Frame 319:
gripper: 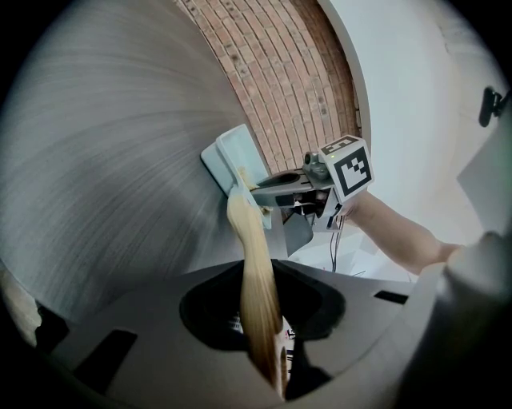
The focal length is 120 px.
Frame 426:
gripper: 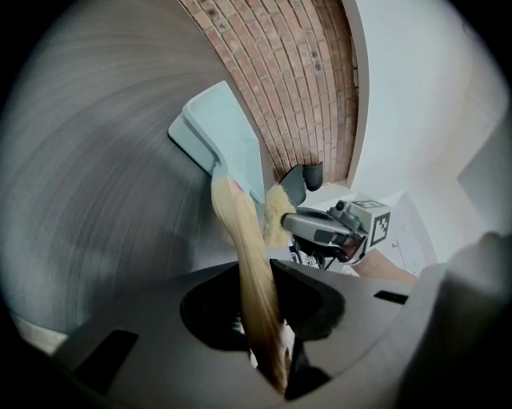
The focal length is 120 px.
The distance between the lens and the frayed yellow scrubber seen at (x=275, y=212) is 17 cm.
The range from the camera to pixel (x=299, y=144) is 79 cm.
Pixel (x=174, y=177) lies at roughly 9 cm from the camera.
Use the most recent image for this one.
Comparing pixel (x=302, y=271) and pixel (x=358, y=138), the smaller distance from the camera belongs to pixel (x=302, y=271).
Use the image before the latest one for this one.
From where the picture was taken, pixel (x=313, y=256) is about 114 cm away.
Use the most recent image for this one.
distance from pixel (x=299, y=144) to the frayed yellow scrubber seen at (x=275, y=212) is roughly 81 cm
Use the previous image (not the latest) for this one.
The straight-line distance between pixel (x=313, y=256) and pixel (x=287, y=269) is 130 cm.
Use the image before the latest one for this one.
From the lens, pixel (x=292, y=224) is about 83 cm away.
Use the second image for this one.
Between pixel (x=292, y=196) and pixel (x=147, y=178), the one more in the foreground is pixel (x=147, y=178).
